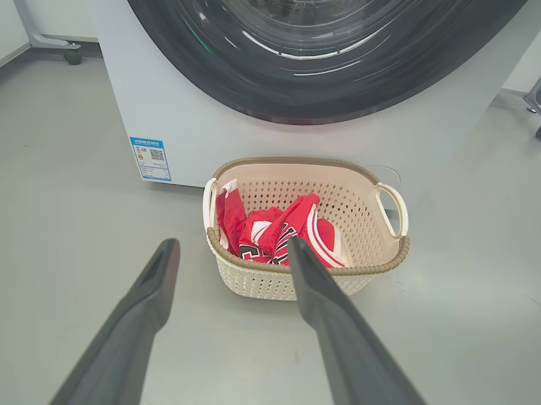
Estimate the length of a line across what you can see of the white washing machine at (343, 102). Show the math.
Actual size ≈ 60.1 cm
Edges: (118, 102), (489, 102)
Apparent size = 489 − 118 = 371 px
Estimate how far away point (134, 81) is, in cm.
47.2
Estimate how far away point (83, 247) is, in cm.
48.7
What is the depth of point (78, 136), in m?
0.678
